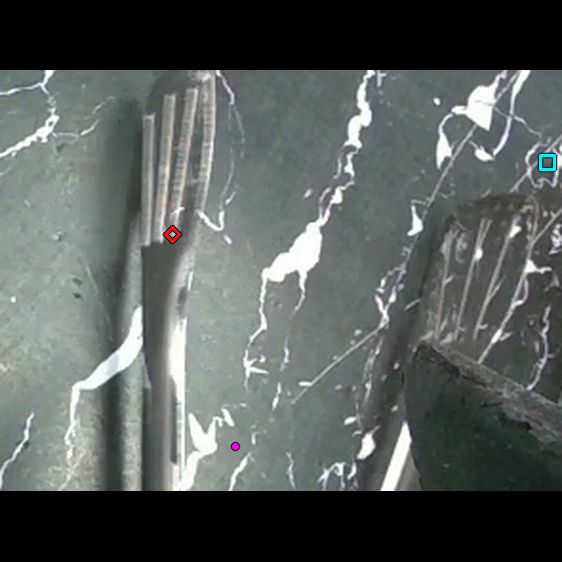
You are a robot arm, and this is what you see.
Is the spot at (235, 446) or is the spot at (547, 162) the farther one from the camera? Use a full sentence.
Seen from the camera, of the spot at (235, 446) and the spot at (547, 162) the further one is the spot at (547, 162).

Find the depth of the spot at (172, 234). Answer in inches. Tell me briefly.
The depth at the spot at (172, 234) is 10.1 in.

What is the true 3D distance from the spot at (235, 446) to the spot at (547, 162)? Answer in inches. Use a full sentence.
As the crow flies, the spot at (235, 446) to the spot at (547, 162) is 7.2 in.

